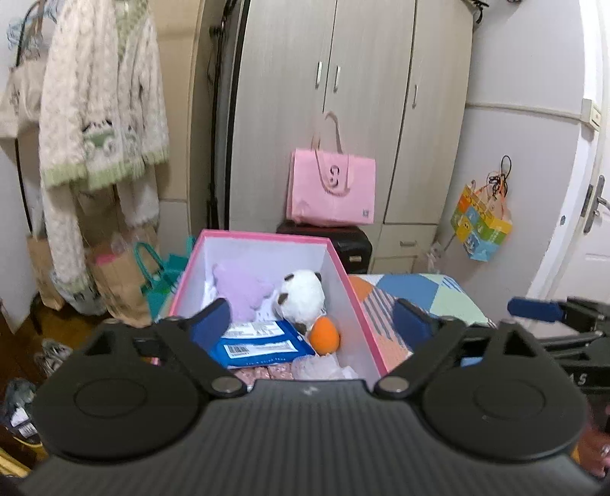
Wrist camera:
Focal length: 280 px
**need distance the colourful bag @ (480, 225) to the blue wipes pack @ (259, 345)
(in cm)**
98.8

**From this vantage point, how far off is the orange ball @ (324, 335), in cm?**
33.9

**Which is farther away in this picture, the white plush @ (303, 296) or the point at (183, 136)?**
point at (183, 136)

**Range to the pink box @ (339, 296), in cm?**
38.9

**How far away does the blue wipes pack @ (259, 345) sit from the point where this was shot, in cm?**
32.5

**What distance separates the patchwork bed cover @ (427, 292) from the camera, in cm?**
55.7

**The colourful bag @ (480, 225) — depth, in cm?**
96.4

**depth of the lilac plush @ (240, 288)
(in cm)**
42.6

